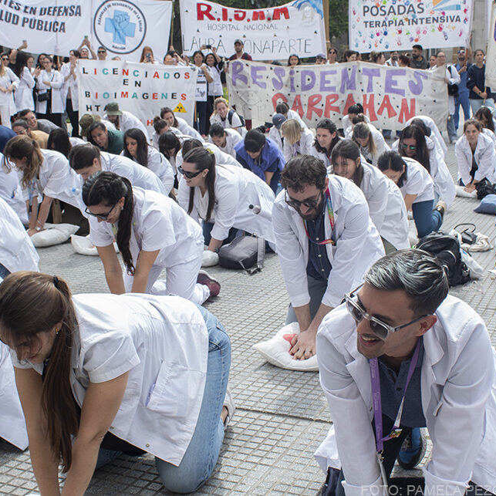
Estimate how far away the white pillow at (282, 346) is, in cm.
428.1
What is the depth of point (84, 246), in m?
7.246
